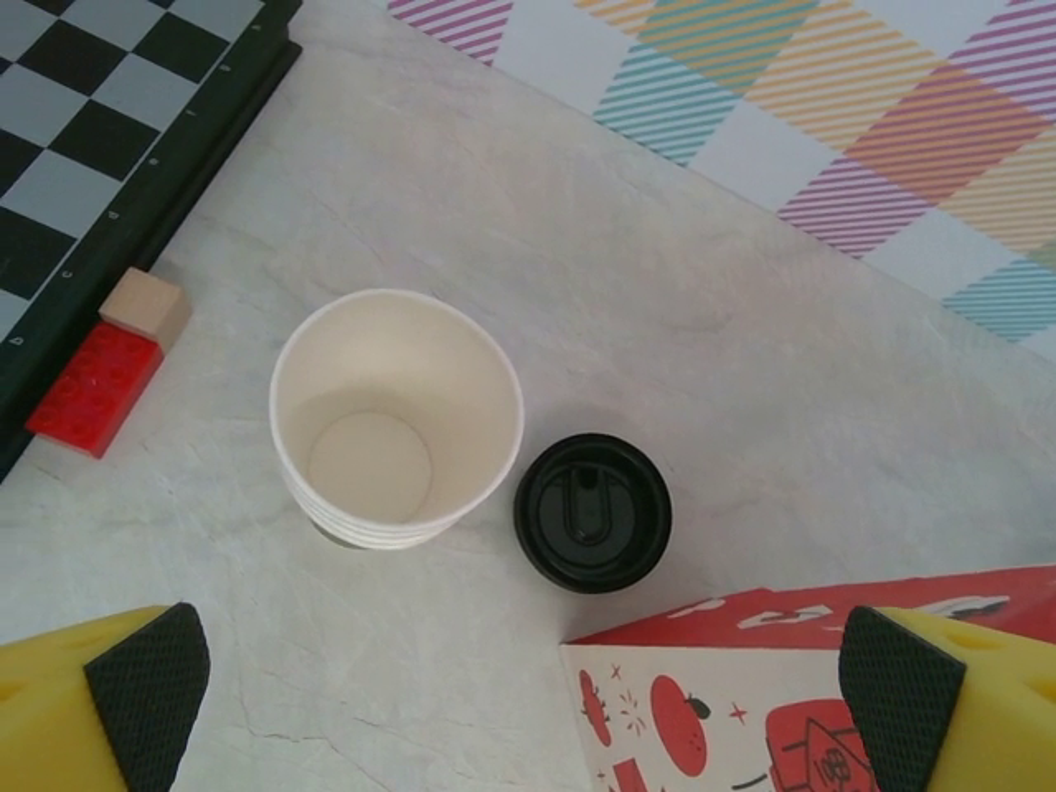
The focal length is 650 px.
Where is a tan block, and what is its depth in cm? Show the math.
Position in the image: (149, 306)
Opposite edges: (134, 332), (162, 281)
Size in pixels = √((162 − 134)² + (332 − 281)²) = 58 px
Real size ≈ 3.0 cm
Depth = focal length × real size ÷ size in pixels = 650 × 3.0 ÷ 58 = 33.6 cm
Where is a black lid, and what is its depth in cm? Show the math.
Position in the image: (591, 504)
Opposite edges: (593, 434), (593, 593)
Size in pixels = 593 − 434 = 159 px
Real size ≈ 8.9 cm
Depth = focal length × real size ÷ size in pixels = 650 × 8.9 ÷ 159 = 36.4 cm
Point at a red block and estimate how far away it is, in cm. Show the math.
Position in the image: (101, 383)
Opposite edges: (62, 442), (131, 333)
Size in pixels = √((131 − 62)² + (442 − 333)²) = 129 px
Real size ≈ 6.3 cm
Depth = focal length × real size ÷ size in pixels = 650 × 6.3 ÷ 129 = 31.7 cm
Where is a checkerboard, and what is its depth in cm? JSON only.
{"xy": [122, 91], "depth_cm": 35.7}
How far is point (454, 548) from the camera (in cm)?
37.1
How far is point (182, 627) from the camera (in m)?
0.089
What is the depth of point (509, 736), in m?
0.346
